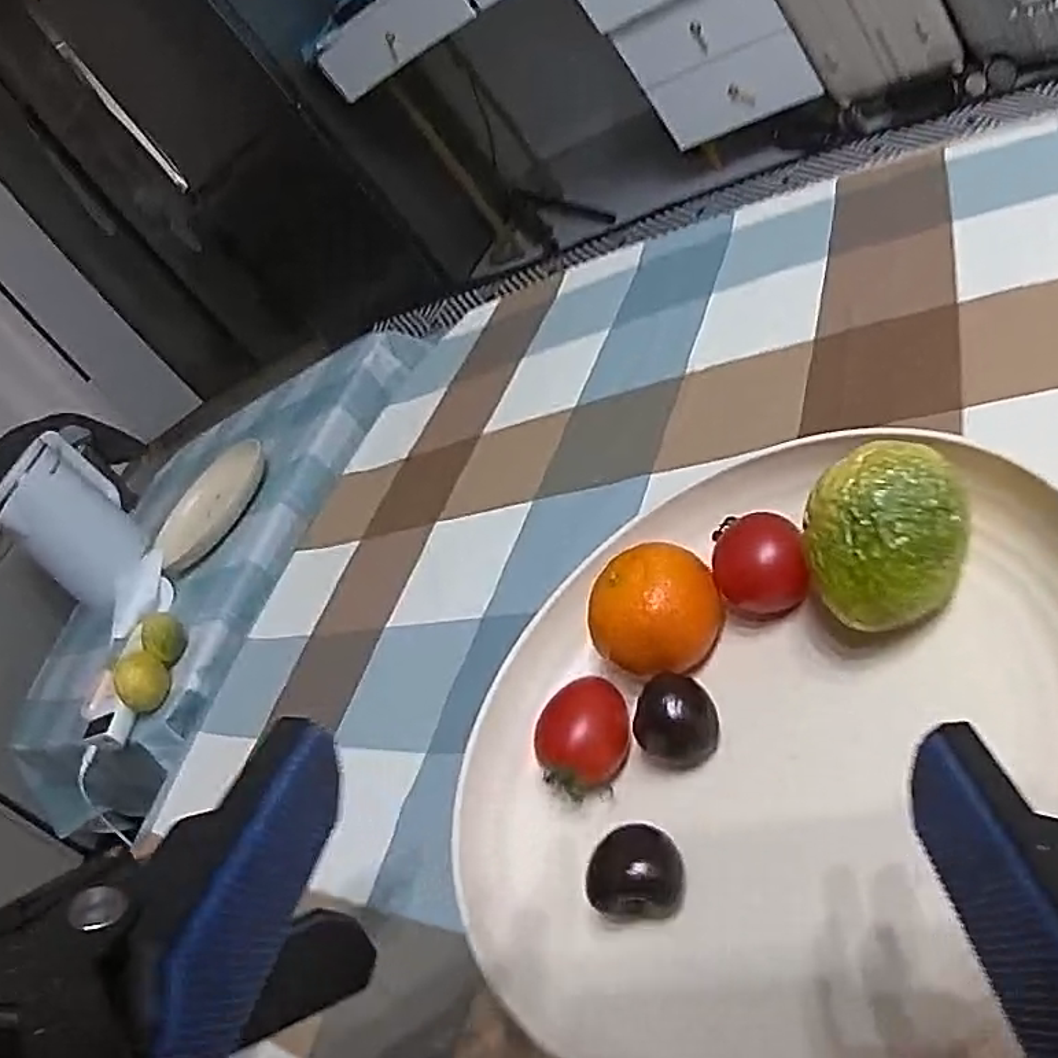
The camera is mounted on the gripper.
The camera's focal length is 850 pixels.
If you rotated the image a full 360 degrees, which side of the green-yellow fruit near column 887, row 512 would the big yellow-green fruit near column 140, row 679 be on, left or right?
Left
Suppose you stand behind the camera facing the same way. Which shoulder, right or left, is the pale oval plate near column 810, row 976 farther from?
Left
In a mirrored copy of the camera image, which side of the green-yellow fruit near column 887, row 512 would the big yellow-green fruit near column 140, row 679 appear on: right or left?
Right
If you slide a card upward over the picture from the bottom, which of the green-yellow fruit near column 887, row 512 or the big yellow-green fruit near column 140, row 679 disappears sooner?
The big yellow-green fruit
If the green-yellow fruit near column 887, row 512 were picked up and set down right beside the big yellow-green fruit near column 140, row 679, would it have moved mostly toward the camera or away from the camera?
Away from the camera
